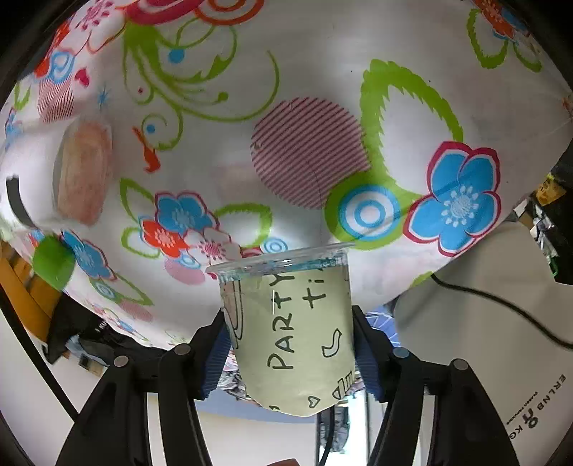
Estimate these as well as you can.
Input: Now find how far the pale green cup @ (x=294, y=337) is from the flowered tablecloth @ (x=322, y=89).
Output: They're about 10.3 centimetres apart.
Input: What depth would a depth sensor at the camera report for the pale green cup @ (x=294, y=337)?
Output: Looks like 7.7 centimetres.
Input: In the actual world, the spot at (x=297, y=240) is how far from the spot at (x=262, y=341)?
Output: Straight line: 7.5 centimetres.
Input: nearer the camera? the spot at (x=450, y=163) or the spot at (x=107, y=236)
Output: That would be the spot at (x=450, y=163).
